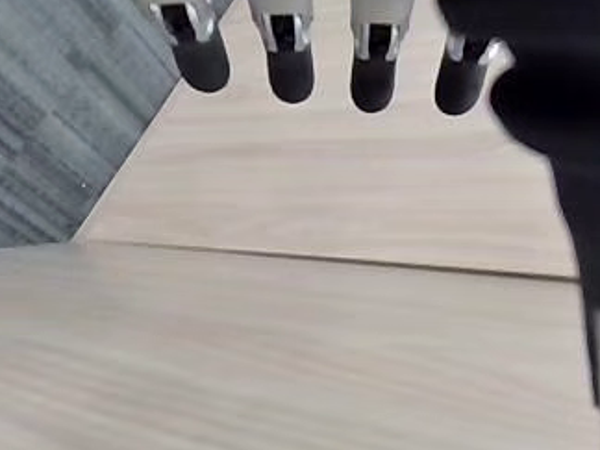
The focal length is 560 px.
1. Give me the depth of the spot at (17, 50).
About 70 cm.
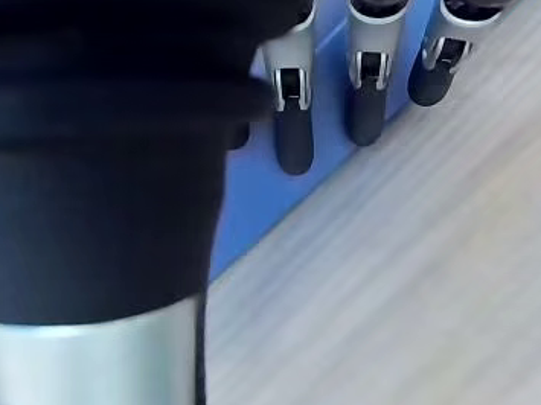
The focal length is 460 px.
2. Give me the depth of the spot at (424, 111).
About 19 cm.
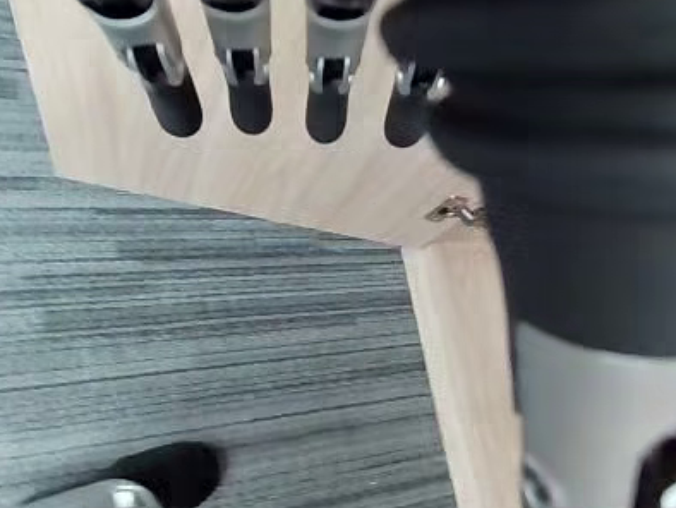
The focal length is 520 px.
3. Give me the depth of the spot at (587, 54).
About 4 cm.
